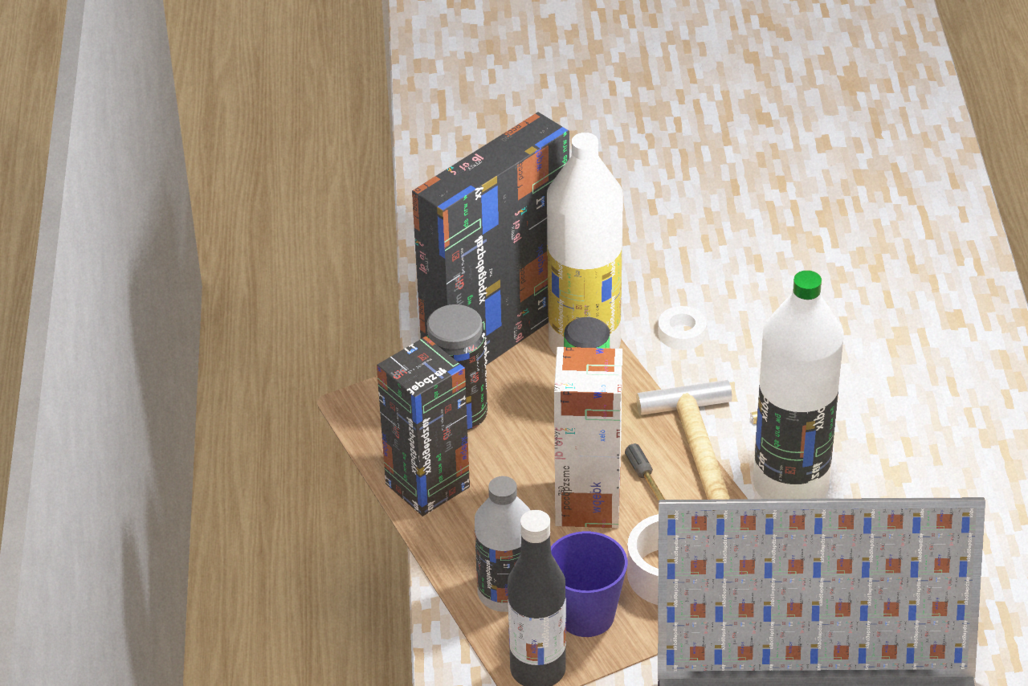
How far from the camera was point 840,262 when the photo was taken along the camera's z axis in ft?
10.46

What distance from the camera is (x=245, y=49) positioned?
4584mm

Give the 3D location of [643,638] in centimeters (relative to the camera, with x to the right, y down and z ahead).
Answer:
(14.1, 32.0, 274.3)

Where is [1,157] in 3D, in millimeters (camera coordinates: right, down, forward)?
(-886, -321, 4370)

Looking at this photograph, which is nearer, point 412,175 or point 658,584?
point 658,584

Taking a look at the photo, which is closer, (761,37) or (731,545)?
(731,545)

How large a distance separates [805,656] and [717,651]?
3.66 inches

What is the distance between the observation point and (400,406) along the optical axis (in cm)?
278.9

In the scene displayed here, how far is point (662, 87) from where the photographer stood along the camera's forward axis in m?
3.46

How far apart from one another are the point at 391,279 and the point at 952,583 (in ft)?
5.43

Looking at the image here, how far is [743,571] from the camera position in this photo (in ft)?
8.67

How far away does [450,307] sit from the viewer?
291.5 cm

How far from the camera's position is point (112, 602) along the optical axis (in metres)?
2.82

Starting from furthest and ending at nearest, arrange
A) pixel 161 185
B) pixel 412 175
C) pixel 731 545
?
pixel 161 185, pixel 412 175, pixel 731 545

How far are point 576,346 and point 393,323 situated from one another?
3.878ft

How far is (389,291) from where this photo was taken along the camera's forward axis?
4.10 meters

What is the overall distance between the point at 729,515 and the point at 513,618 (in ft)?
0.82

